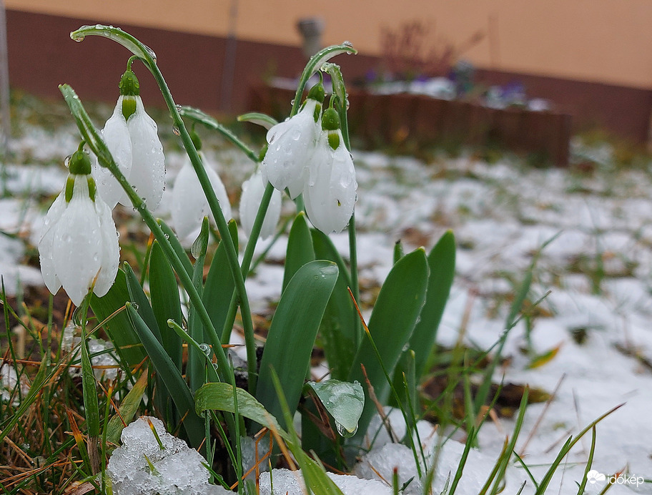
the white snowdrop petal @ x=77, y=244 tip-to-tip length = 24 millimeters
measured distance the broad green leaf @ x=389, y=328 to the curved green stem @ x=199, y=171 = 62 millimeters
the white snowdrop petal @ x=77, y=244 width (real) = 9 millimeters
farther from camera (the curved green stem @ x=199, y=171 vs the broad green leaf @ x=389, y=328) = the broad green leaf
